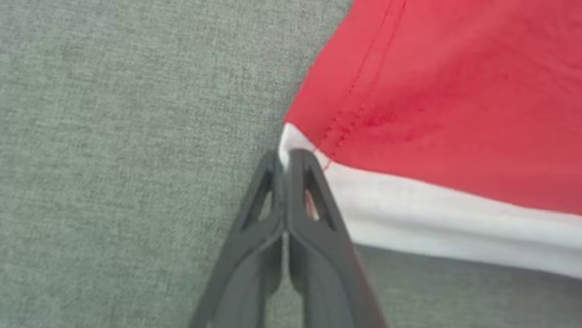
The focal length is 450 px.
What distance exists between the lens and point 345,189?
0.131m

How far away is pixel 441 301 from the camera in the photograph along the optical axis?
0.130 metres

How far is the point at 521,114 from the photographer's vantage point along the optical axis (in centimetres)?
16.3

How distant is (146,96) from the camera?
134 millimetres

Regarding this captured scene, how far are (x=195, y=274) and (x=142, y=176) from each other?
3.2cm

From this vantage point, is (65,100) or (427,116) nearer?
(65,100)

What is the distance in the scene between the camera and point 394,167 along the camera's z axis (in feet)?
0.467

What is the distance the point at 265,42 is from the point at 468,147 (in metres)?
0.079

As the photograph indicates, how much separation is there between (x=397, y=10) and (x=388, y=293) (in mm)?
108

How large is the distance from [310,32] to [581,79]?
11.1 centimetres

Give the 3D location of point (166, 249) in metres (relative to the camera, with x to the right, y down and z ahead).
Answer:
(-0.033, 0.023, 0.118)

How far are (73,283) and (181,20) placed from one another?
3.55 inches

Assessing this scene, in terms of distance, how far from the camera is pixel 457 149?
0.496 feet

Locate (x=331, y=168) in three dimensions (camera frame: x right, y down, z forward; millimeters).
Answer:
(13, 1, 134)

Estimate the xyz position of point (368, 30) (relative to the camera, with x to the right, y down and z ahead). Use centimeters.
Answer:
(2.9, -5.0, 16.4)

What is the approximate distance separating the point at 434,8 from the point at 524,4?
3.8 cm

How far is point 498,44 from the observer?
170mm

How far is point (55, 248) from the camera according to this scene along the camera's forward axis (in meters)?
0.113

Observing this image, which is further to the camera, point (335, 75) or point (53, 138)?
point (335, 75)

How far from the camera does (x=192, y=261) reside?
118mm
